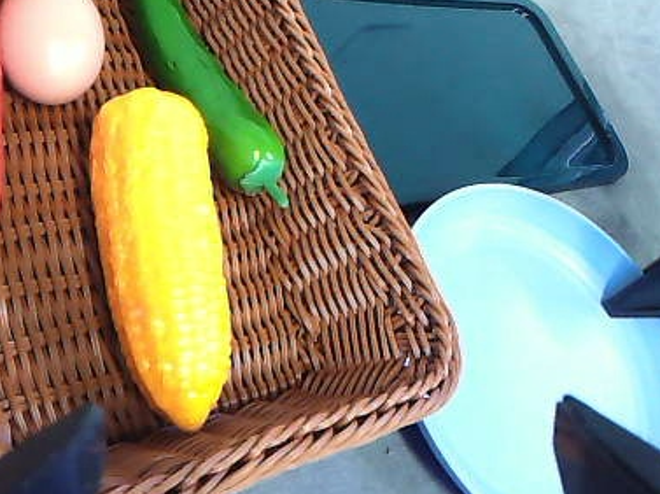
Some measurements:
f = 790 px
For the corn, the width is 0.045 metres.
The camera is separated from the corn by 0.305 metres.
